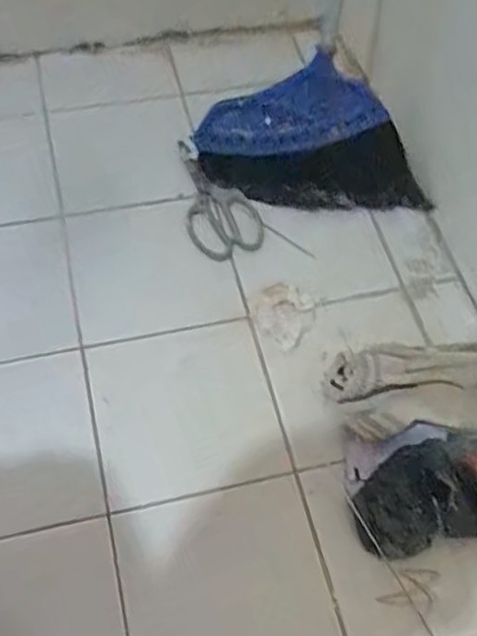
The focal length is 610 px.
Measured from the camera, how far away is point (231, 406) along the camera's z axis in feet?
2.22

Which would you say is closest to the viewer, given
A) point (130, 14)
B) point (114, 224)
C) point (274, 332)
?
point (274, 332)

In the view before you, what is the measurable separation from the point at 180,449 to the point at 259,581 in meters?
0.16

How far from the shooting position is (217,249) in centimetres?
79.5

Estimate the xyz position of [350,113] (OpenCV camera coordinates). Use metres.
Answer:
(0.142, -0.255, 0.808)

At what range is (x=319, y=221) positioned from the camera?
0.84m

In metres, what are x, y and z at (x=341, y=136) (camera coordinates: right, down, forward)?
(0.133, -0.232, 0.826)

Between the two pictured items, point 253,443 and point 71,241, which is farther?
point 71,241

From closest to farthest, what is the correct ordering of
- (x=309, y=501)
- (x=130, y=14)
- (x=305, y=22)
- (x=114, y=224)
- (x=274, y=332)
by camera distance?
(x=309, y=501) < (x=274, y=332) < (x=114, y=224) < (x=130, y=14) < (x=305, y=22)

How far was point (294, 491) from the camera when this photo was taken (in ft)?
2.08

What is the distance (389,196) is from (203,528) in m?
0.50

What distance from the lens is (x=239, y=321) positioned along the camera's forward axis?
2.395ft

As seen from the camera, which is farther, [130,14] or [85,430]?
[130,14]

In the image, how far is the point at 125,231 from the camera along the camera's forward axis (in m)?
0.80

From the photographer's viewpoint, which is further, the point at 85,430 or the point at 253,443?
the point at 85,430

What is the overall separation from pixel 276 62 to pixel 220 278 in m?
0.50

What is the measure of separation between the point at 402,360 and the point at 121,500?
13.57 inches

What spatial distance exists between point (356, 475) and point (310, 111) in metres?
0.46

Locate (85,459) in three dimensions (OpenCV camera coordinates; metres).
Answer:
(-0.164, 0.152, 0.639)

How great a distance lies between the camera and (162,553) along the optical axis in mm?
604

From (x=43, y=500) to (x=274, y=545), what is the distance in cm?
24.3

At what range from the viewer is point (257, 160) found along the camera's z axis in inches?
32.97

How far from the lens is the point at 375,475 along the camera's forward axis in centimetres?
62.9
